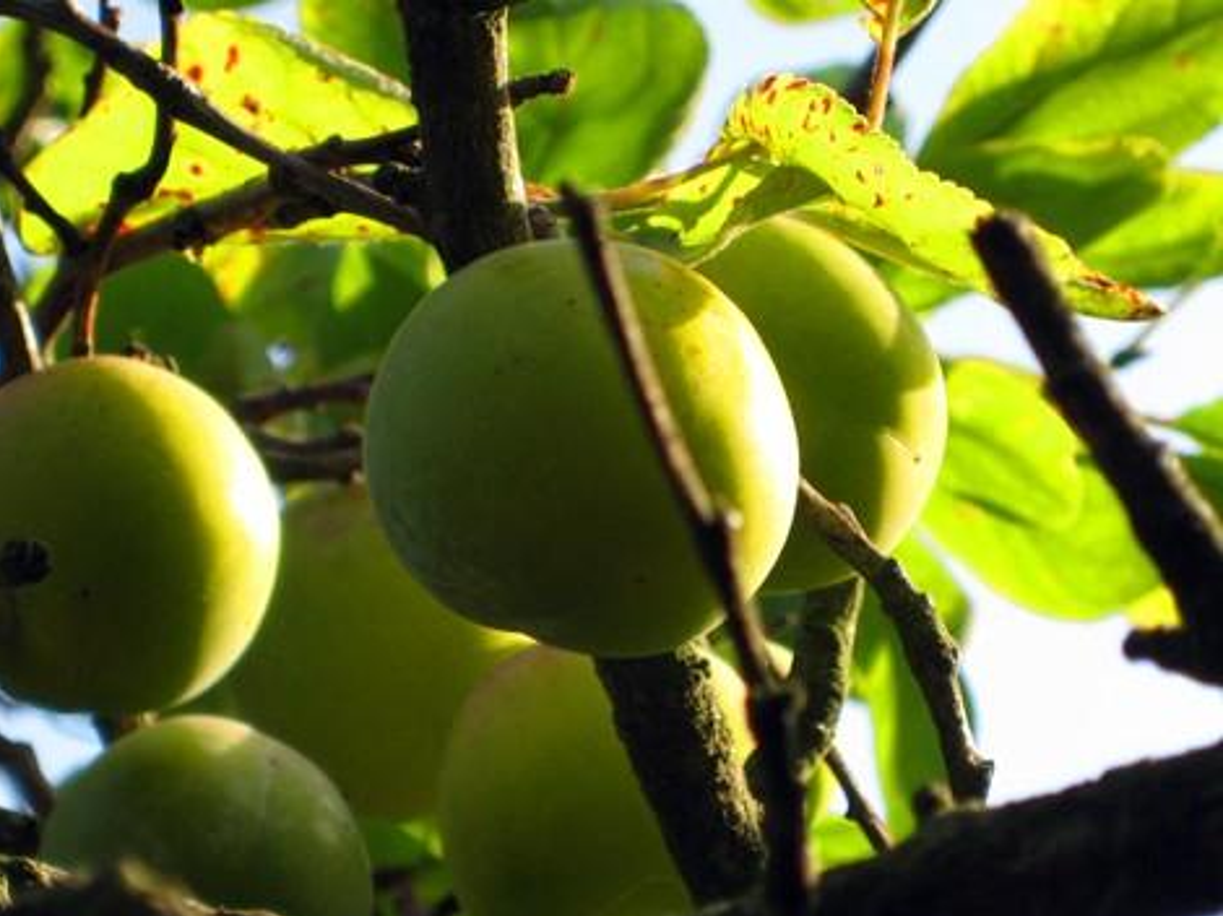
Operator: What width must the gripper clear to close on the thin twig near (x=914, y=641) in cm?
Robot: 0.4
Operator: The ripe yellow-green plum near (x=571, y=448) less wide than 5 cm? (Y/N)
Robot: Y
